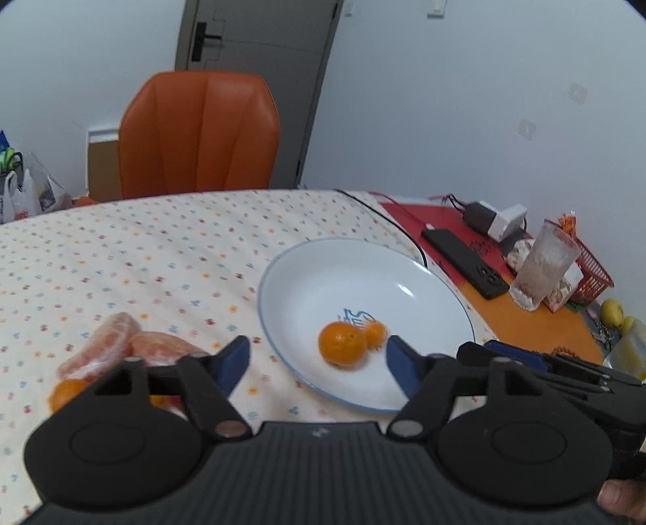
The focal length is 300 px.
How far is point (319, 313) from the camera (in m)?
0.290
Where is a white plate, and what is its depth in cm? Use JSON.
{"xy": [315, 275], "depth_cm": 31.3}
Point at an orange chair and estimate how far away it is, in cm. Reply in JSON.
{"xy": [198, 133], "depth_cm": 79.2}
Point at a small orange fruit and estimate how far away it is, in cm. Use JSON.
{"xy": [376, 333], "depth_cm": 26.1}
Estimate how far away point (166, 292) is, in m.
0.272
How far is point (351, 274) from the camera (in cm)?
33.0
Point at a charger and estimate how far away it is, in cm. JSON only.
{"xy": [497, 218], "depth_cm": 50.0}
